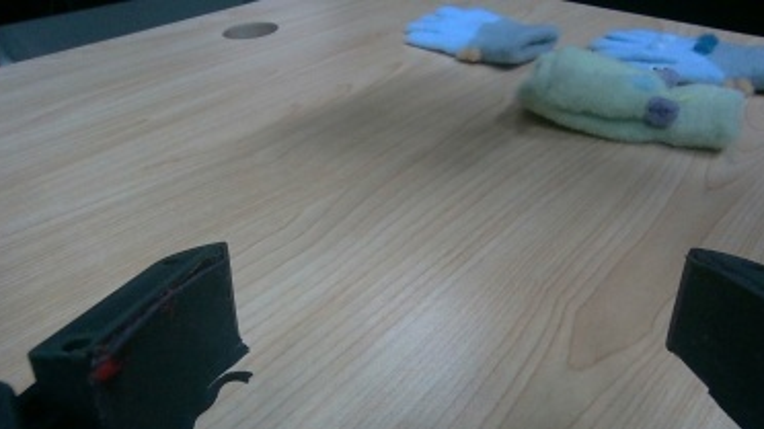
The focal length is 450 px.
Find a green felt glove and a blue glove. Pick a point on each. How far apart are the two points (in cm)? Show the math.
Green felt glove: at (604, 97), depth ~ 23.4 cm
Blue glove: at (469, 33), depth ~ 34.6 cm
Difference across the image ~ 10.4 cm
Depth difference = 34.6 - 23.4 = 11.2 cm
Total distance = sqrt(difference across the image**2 + depth difference**2) = sqrt(10.4**2 + 11.2**2) = 15.3 cm
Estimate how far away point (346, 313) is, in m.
0.16
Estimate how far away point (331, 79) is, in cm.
31.6
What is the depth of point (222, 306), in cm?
8.3
